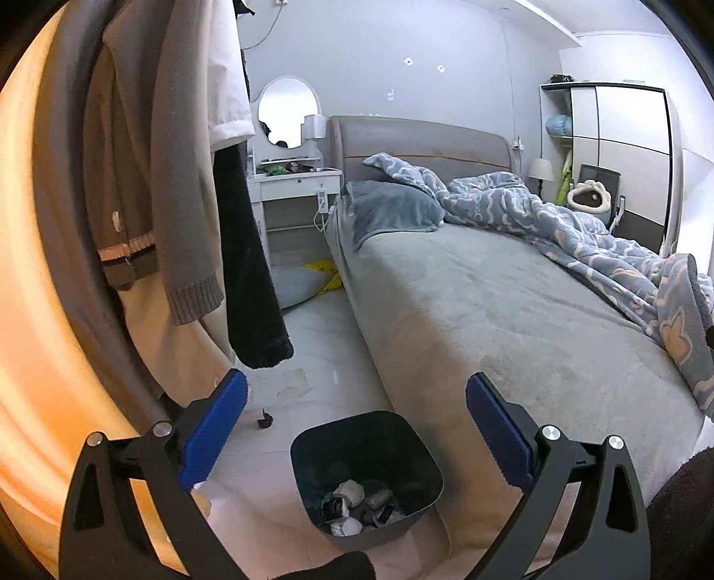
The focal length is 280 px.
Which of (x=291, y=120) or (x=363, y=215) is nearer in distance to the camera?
(x=363, y=215)

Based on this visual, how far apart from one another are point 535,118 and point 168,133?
3046mm

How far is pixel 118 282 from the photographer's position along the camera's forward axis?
285 mm

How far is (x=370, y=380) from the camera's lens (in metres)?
0.936

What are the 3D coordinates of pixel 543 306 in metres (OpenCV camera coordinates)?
(0.414, 0.024, 0.498)

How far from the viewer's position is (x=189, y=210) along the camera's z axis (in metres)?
0.266

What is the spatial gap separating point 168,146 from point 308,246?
173.3 centimetres

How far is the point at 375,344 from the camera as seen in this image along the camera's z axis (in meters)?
0.858

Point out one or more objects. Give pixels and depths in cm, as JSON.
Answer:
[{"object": "rack", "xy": [179, 188], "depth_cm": 24.7}, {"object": "dark teal plastic waste bin", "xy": [365, 473], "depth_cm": 57.1}]

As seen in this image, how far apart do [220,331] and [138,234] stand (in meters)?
0.248

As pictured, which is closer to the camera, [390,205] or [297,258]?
[390,205]

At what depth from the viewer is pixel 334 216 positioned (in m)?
1.514

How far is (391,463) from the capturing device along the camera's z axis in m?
0.530

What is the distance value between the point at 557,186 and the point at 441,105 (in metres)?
1.590

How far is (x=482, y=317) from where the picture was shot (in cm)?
48.3

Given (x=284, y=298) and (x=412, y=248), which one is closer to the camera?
(x=412, y=248)

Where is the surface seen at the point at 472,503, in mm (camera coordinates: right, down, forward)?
(189, 335, 314)

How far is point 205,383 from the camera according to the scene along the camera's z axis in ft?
1.531
